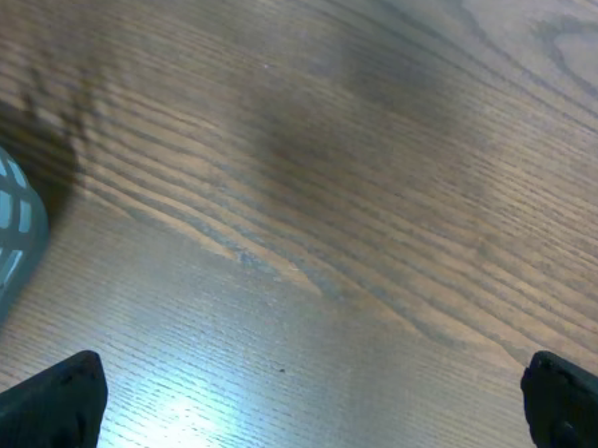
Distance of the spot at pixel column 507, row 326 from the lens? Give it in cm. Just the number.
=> 29.9
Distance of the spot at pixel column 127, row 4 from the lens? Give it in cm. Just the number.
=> 31.0
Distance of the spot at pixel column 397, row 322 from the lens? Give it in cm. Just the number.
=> 29.4
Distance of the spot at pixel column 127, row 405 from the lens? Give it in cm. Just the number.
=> 27.5
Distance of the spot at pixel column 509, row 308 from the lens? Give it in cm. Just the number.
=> 30.1
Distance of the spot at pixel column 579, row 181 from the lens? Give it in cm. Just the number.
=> 31.8
